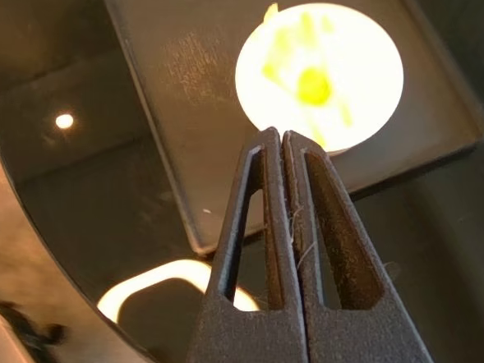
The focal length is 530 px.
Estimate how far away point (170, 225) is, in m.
0.403
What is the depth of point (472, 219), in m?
0.389
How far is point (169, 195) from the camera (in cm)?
41.1
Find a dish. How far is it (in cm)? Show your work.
Pixel: (361, 56)
Opposite edges: (243, 45), (398, 103)
Size in pixels = sqrt((398 - 243)^2 + (103 - 45)^2) = 165 px
Actual size ≈ 12.4 cm
Depth = focal length * actual size / size in pixels = 530 * 12.4 / 165 = 39.8 cm
